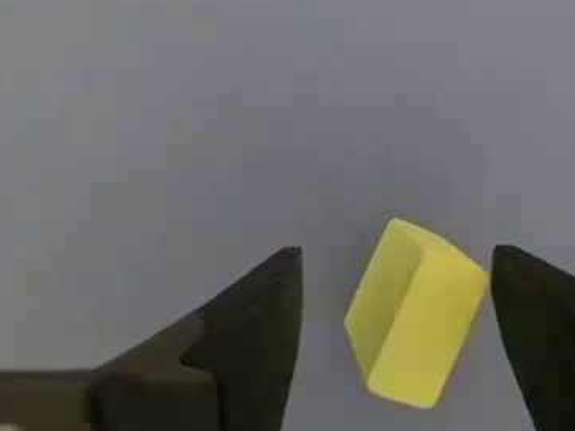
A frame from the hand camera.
For the fingers to line up with the yellow block at column 414, row 309, the hand should shift 0.2 centimetres right.
